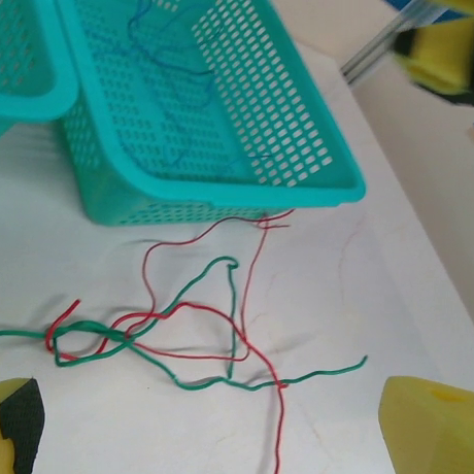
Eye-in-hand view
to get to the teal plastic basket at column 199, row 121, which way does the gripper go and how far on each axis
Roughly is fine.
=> 1 cm to the left, 0 cm up, 38 cm forward
